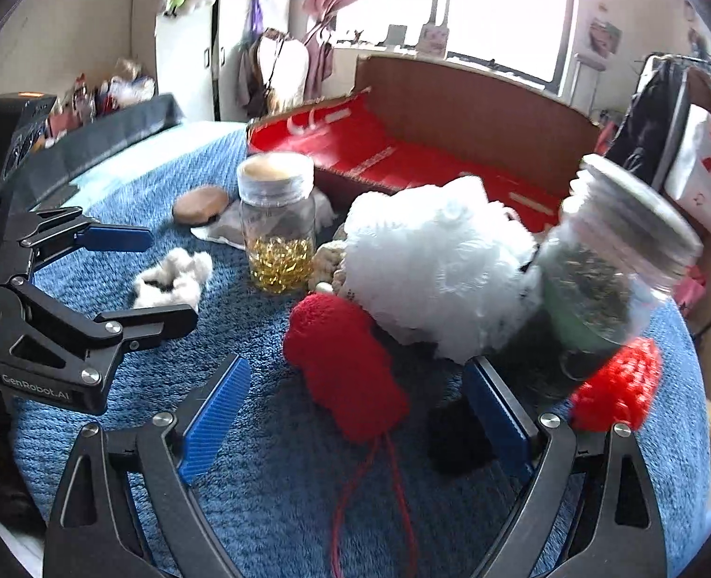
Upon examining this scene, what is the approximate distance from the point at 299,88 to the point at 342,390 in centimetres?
206.3

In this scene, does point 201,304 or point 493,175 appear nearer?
point 201,304

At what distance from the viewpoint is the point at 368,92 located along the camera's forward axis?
0.374 m

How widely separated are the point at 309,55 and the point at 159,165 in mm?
1875

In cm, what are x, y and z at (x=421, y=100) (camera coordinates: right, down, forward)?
(9.9, -28.0, 36.2)

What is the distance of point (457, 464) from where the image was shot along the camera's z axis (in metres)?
0.108

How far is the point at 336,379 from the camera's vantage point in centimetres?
12.0

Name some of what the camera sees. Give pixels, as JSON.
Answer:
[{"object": "white mesh pouf", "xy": [432, 271]}]

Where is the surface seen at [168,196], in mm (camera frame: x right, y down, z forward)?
(-200, -97, 253)

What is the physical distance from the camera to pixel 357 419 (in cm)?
11.5

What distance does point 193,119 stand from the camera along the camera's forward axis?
1.279 metres

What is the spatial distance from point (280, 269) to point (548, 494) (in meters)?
0.167

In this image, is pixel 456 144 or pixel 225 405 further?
pixel 456 144

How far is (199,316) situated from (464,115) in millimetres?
415

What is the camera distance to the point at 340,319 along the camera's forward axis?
132 mm

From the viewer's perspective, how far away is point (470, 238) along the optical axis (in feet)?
0.360

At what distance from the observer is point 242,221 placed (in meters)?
0.157

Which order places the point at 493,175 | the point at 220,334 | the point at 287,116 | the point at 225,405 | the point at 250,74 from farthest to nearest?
the point at 250,74 > the point at 493,175 > the point at 287,116 > the point at 220,334 > the point at 225,405
